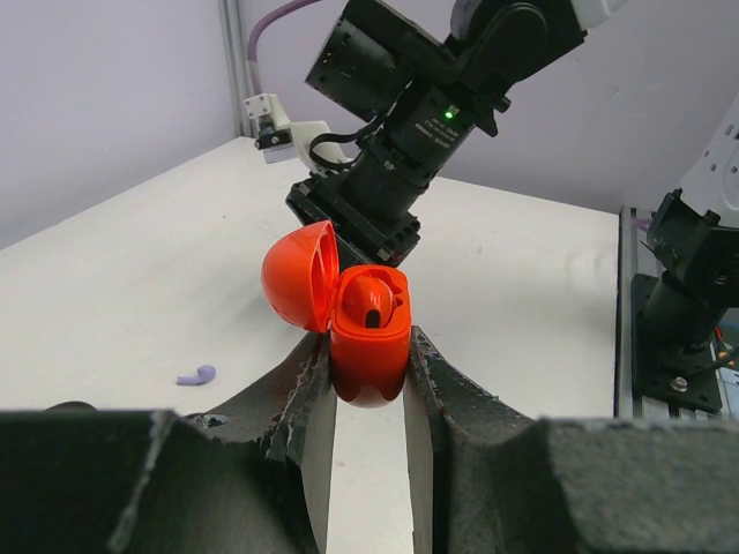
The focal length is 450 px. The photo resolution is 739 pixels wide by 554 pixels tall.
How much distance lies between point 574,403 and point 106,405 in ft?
1.312

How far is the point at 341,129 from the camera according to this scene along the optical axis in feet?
2.749

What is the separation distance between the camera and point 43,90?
565mm

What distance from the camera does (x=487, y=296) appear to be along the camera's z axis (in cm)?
51.2

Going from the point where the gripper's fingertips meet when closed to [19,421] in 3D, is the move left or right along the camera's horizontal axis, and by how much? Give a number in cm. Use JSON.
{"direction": "left", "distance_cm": 2.7}

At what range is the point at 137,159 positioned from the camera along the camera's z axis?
0.718 metres

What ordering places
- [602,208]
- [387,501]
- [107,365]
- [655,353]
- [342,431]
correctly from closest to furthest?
[387,501], [342,431], [107,365], [655,353], [602,208]

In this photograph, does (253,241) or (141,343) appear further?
(253,241)

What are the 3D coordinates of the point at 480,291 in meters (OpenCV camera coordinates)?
(0.127, 0.011, 0.518)

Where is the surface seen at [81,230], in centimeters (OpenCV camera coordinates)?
(-38.1, -6.8, 59.3)

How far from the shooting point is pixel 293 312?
0.107m

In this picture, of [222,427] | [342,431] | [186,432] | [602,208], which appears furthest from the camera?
[602,208]

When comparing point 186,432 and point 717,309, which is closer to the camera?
point 186,432

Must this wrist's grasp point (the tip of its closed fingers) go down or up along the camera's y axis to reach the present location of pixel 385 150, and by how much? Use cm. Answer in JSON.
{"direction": "up", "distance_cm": 11.1}

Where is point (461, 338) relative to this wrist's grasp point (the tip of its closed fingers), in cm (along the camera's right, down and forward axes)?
(9.1, 4.0, 30.6)

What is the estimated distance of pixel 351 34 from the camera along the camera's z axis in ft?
0.925

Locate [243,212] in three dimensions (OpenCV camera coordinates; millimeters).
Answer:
(-181, -98, 646)

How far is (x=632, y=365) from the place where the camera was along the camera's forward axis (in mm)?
433

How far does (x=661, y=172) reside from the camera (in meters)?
0.668

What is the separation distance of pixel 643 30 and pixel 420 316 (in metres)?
0.492

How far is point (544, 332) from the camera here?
18.35 inches

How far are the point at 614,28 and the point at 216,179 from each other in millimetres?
617

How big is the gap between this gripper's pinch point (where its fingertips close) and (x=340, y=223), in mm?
209

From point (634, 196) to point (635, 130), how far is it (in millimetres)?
102

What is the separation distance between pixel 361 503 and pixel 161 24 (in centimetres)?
73.8

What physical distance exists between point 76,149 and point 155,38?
0.706 ft

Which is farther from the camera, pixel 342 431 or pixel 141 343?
pixel 141 343
